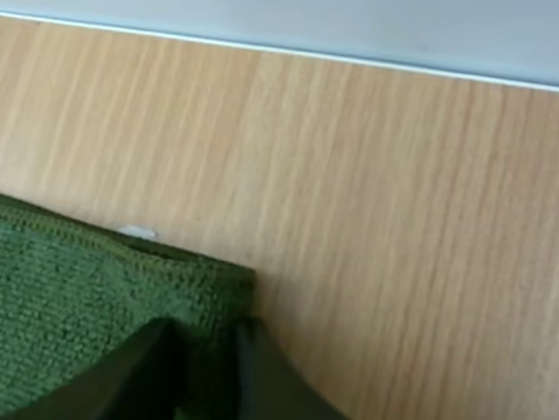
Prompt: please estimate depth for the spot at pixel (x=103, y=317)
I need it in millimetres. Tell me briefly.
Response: Somewhere near 128 millimeters.

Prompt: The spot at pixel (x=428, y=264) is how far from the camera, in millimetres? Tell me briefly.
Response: Looks like 117 millimeters.

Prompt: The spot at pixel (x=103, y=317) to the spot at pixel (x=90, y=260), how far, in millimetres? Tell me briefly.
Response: Best guess: 16 millimeters.

